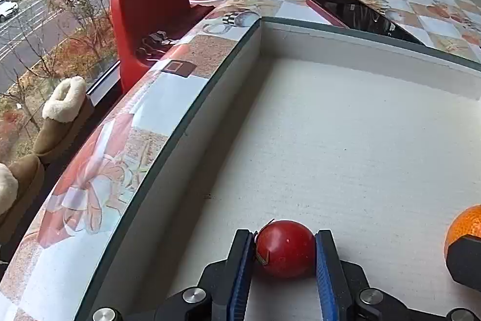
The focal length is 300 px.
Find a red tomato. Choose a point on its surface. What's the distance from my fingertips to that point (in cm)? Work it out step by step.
Where the fingertips would meet: pixel (283, 240), depth ≈ 13.1 cm
Red tomato: pixel (286, 255), depth ≈ 10.8 cm
Forward = object depth - fingertip depth = 10.8 - 13.1 = -2.3 cm
Right of the fingertips ≈ 0.1 cm
Down from the fingertips ≈ 0.0 cm
Straight-line distance = √(forward² + right² + down²) = √((-2.3)² + 0.1² + 0.0²) = 2.3 cm
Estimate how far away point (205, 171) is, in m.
0.158
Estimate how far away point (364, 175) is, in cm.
16.3
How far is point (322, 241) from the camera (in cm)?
11.0
